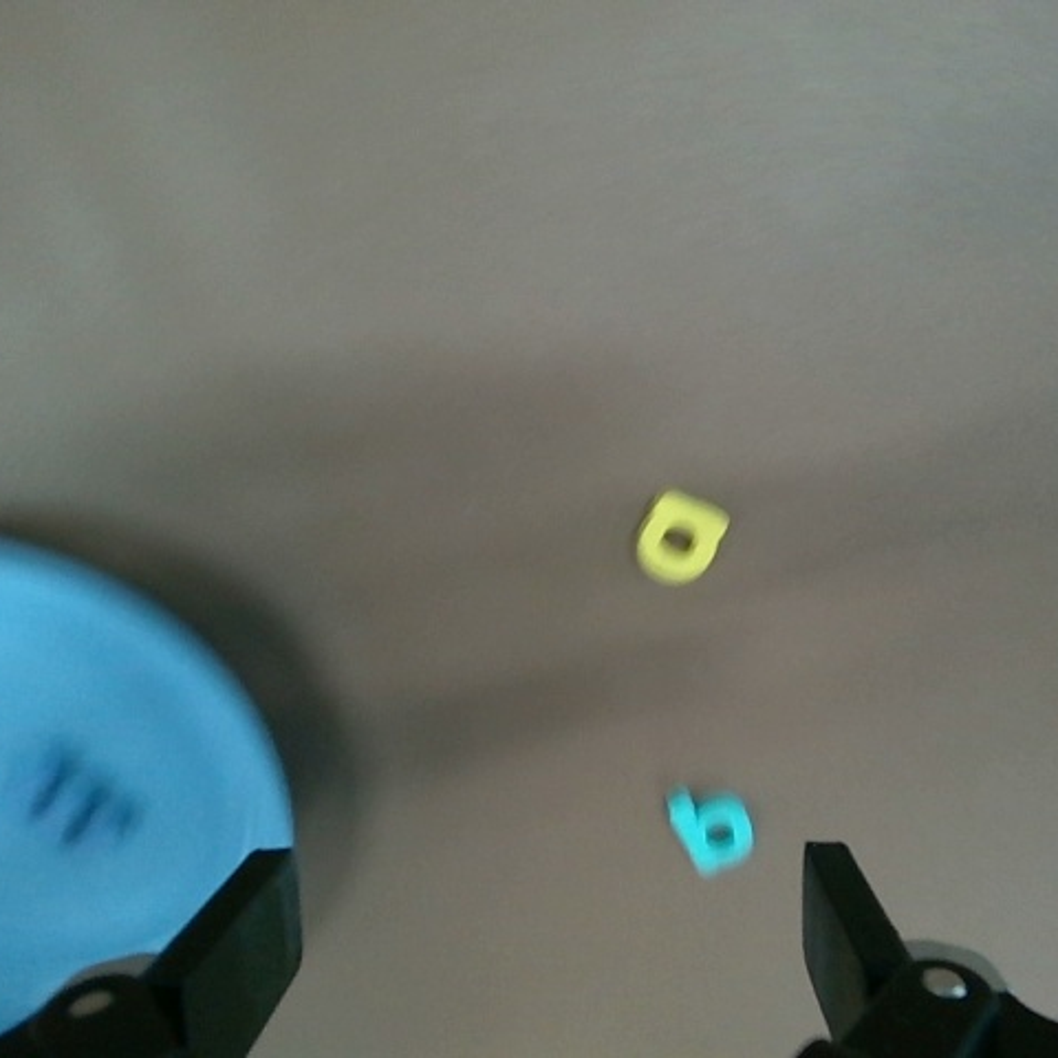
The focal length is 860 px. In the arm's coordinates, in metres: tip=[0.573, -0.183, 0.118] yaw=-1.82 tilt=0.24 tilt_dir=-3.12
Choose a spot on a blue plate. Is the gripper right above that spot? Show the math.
Blue plate: at (89, 772)
Spot straight below the gripper: (551, 608)
Gap right in the image ≈ -0.157 m
Gap up in the image ≈ -0.049 m
Image right, in the arm's axes = (cos(yaw), sin(yaw)) = (cos(-1.82), sin(-1.82)) = (-0.247, -0.969)
Image up, in the arm's axes = (-sin(yaw), cos(yaw)) = (0.969, -0.247)
Move = gap right × image right + gap up × image up = -0.157 × (-0.247, -0.969) + (-0.049) × (0.969, -0.247) = (-0.009, 0.164) m
Goal = tip + move = (0.573, -0.183) + (-0.009, 0.164) = (0.564, -0.019) m
Distance to move = √((-0.009)² + 0.164²) = 0.164 m
Lined up (within 0.02 m)? 0.164 ≥ 0.02, so no
